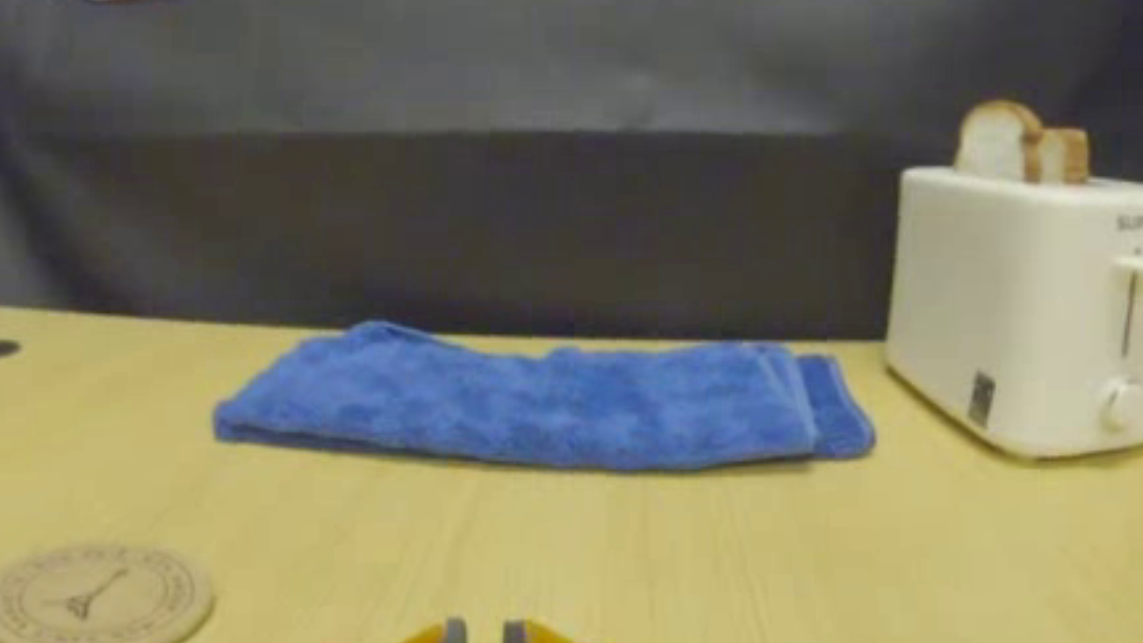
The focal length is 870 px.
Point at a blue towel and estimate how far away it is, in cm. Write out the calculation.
Pixel: (707, 404)
Edge pixels: (250, 383), (865, 416)
Apparent size = √((865 − 250)² + (416 − 383)²) = 616 px
Physical size ≈ 37.6 cm
Distance = focal length × physical size / apparent size = 870 × 37.6 / 616 = 53.1 cm
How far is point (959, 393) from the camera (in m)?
0.461
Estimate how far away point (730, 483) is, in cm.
41.5
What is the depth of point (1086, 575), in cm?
27.3
